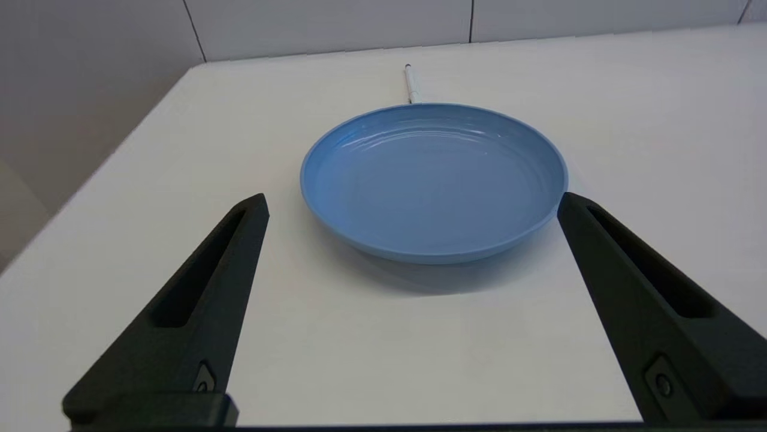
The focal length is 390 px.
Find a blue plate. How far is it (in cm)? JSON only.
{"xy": [435, 177], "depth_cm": 32.1}
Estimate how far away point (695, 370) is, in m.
0.067
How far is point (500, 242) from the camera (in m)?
0.228
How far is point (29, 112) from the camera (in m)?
0.622
